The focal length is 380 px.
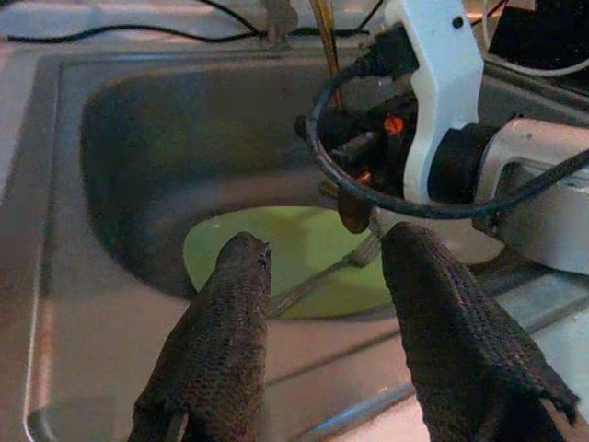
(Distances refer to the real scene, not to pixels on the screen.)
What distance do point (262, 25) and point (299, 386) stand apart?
0.481 metres

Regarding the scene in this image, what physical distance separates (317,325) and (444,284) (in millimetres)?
74

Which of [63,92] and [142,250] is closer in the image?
[63,92]

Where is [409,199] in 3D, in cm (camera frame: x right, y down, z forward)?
(6.4, -1.3, 21.0)

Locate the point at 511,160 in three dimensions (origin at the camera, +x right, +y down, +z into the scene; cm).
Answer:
(10.2, -3.0, 17.5)

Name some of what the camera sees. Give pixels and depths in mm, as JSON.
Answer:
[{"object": "green plate", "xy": [304, 259], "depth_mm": 424}, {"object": "fork", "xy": [315, 277], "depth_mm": 405}]

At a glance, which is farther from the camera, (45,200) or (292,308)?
(292,308)

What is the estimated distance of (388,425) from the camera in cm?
11.4

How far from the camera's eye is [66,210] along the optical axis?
18.7 centimetres

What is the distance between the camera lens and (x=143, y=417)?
0.185 feet

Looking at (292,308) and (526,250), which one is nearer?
(526,250)

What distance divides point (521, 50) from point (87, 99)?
1.706ft

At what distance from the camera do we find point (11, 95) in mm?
294

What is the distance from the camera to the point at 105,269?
158mm

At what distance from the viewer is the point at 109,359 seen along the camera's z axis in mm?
124

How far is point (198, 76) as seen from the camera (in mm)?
405

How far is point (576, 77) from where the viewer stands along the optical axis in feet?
1.434

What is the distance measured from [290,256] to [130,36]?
1.045 feet
